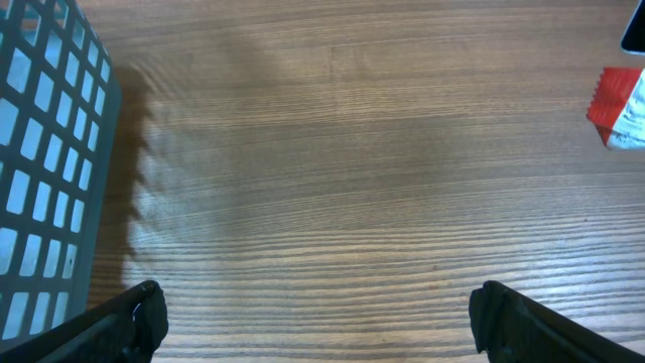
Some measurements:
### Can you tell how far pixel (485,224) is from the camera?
About 33.2 centimetres.

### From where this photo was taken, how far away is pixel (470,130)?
About 36.5 centimetres.

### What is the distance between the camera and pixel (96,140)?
About 29.6 centimetres.

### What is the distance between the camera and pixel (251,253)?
About 31.5 centimetres.

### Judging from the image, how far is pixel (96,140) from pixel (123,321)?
About 28.1 centimetres.

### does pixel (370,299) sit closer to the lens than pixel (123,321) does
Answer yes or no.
No.

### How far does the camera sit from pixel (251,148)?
About 34.9 centimetres.

